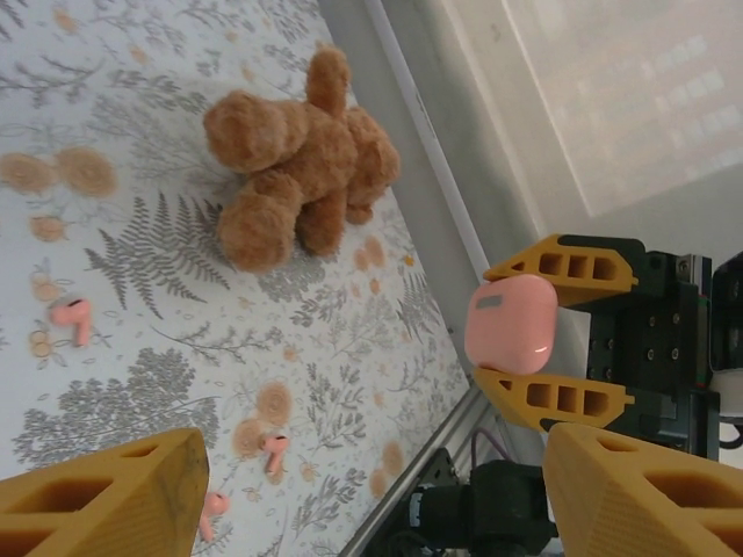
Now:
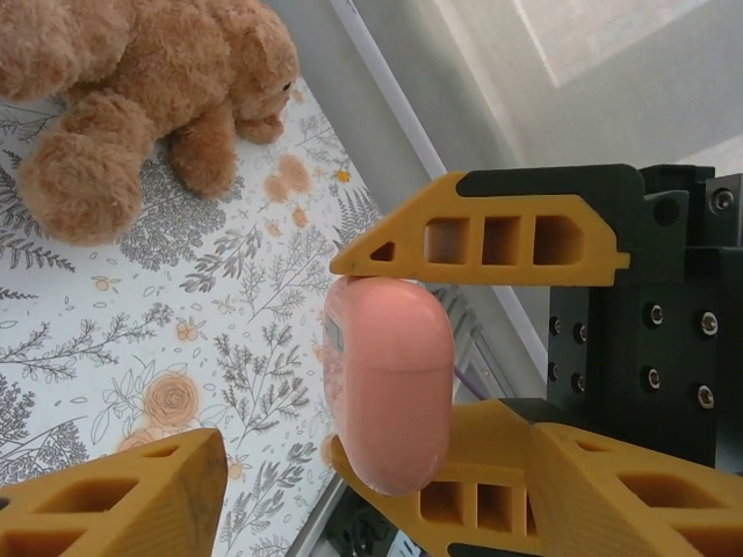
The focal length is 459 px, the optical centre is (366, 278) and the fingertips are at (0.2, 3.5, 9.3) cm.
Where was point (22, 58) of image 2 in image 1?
[263, 147]
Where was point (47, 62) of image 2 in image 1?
[273, 150]
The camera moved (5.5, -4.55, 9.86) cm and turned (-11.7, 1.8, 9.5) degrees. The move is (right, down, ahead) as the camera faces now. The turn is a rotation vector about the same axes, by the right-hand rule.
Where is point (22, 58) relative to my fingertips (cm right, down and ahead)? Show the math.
In image 1: (263, 147)
Lens distortion: small
Corrected for the turn = (263, 147) rotated by (11.7, -1.8, -9.5) degrees = (208, 59)
Disparity in x = 208 − 22 = 186 px
Pixels from centre = 208 − 366 = -158 px
Depth = (focal length × move right − pixels from centre × move ahead) / disparity = (459 × 5.5 − (-158) × 9.86) / 186 = (2524.5 − (-1557.88)) / 186 = 4082.38 / 186 = 21.9 cm
Right of the camera ≈ -16.6 cm
Down from the camera ≈ -10.6 cm
Offset = (right, down, depth) − fingertips = (-16.6, -10.6, 21.9) − (0.2, 3.5, 9.3) = (-16.8, -14.1, 12.6) cm
Between the fingers? no
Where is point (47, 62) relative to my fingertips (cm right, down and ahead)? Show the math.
In image 1: (273, 150)
Lens distortion: small
Corrected for the turn = (273, 150) rotated by (11.7, -1.8, -9.5) degrees = (220, 61)
Disparity in x = 220 − 47 = 173 px
Pixels from centre = 220 − 366 = -146 px
Depth = (focal length × move right − pixels from centre × move ahead) / disparity = (459 × 5.5 − (-146) × 9.86) / 173 = (2524.5 − (-1439.56)) / 173 = 3964.06 / 173 = 22.9 cm
Right of the camera ≈ -16.2 cm
Down from the camera ≈ -11.0 cm
Offset = (right, down, depth) − fingertips = (-16.2, -11.0, 22.9) − (0.2, 3.5, 9.3) = (-16.4, -14.5, 13.6) cm
Between the fingers? no
